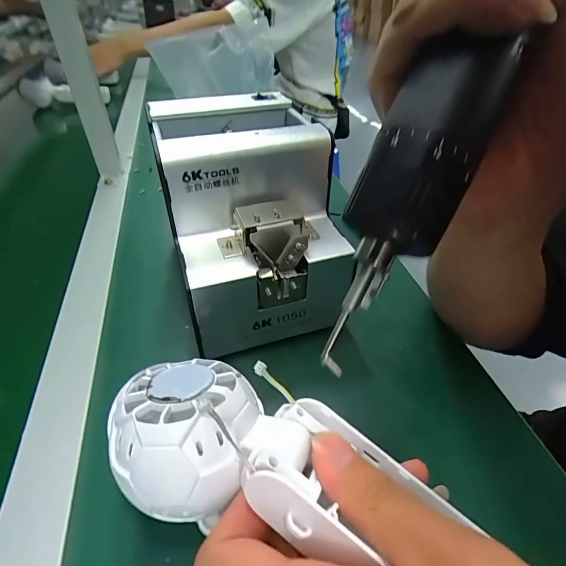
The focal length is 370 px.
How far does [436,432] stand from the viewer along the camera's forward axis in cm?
28.5

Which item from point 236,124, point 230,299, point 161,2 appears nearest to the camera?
point 230,299

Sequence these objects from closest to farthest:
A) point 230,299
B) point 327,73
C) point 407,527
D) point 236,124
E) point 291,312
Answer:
point 407,527 < point 230,299 < point 291,312 < point 236,124 < point 327,73

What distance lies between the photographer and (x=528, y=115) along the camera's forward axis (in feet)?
0.424

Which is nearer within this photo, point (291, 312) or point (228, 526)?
point (228, 526)

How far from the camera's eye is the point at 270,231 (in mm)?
255

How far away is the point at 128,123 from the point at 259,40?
743 millimetres

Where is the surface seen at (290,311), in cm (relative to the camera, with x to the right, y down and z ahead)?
(0.6, 2.2, 28.5)

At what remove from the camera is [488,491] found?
260 mm

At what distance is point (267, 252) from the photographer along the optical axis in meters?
0.258

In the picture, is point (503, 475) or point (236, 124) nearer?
point (503, 475)

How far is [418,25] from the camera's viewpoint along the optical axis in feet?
0.374

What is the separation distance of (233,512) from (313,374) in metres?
0.176

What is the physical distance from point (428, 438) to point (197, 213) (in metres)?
0.244

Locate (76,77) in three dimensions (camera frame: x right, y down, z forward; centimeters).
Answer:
(-23.5, -23.4, 42.0)

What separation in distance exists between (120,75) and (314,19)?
60.4 cm

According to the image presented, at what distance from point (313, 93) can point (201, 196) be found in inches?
45.75

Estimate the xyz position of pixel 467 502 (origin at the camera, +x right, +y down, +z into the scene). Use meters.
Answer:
(0.130, 0.154, 0.260)

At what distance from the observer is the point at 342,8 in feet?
3.991

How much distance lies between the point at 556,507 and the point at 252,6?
112.0 centimetres

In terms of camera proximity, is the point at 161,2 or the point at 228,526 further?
the point at 161,2

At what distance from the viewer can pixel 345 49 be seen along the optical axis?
1306 millimetres

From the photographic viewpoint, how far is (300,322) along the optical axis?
0.976 feet
